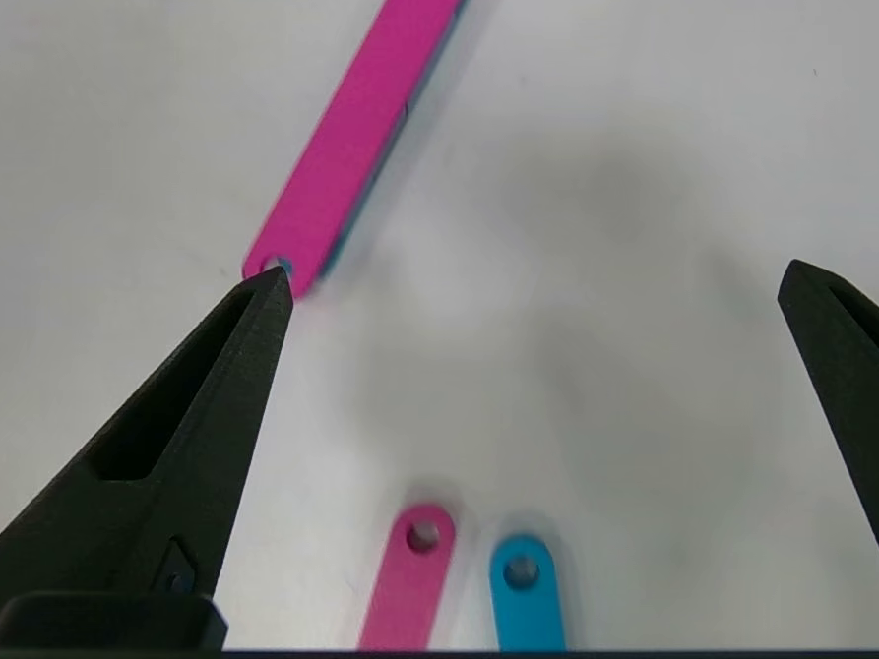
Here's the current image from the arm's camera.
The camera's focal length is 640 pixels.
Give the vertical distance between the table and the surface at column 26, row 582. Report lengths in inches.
4.6 inches

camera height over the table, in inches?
7.4 inches

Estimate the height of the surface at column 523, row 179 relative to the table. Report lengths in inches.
0.0 inches

